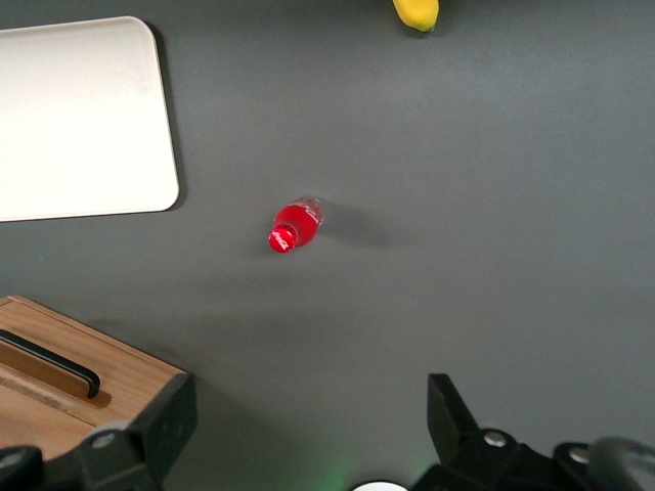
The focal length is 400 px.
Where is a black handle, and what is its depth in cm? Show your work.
Pixel: (10, 338)
Endpoints: (10, 331), (99, 390)
Size in the image = √((99 − 10)² + (390 − 331)²) = 107 px
Physical size ≈ 15.0 cm
Distance from the camera = focal length × physical size / size in the image = 400 × 15.0 / 107 = 56.1 cm
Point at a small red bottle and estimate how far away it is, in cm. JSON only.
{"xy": [297, 224], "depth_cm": 43.4}
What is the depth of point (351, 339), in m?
0.633
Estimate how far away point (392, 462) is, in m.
0.683
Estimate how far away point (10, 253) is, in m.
0.642
